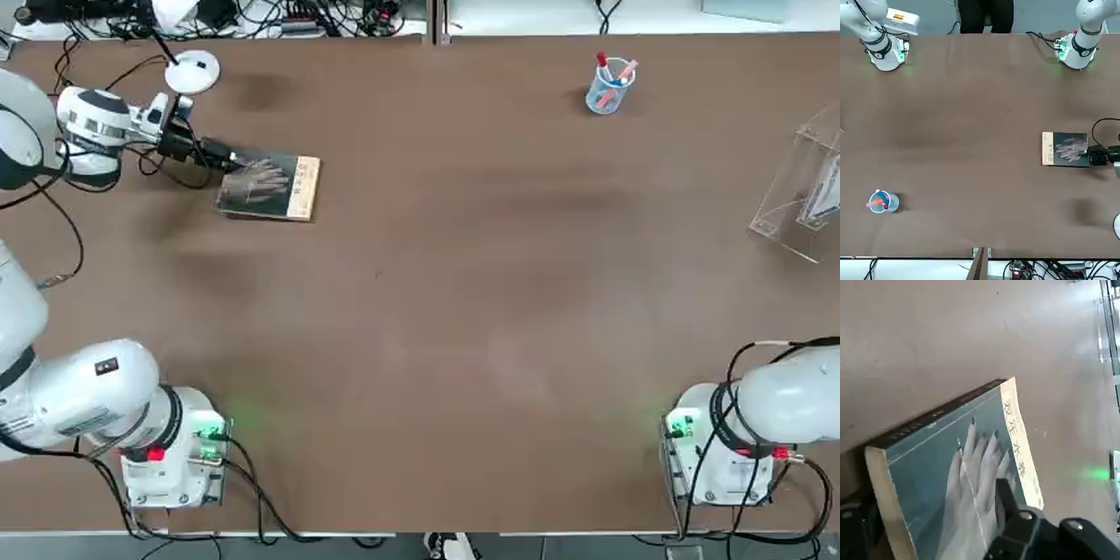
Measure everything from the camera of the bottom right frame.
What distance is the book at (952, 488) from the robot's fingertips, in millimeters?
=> 6 millimeters
